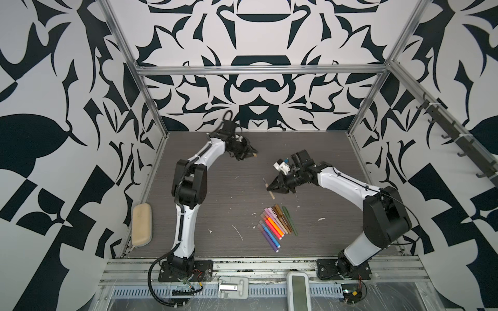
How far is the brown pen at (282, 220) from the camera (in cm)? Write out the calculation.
Edges: (272, 206), (291, 233)
Physical size ≈ 13.8 cm
Size in pixels = √((291 − 272)² + (233 − 206)²) = 33 px
Focal length ≈ 200 px
Depth = focal length × physical size ÷ size in pixels = 200 × 13.8 ÷ 33 = 83.6 cm
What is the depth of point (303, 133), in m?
1.234
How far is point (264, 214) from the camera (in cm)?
88.9
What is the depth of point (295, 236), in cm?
84.1
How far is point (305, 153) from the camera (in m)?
0.734
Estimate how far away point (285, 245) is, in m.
0.812
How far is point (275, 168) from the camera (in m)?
0.847
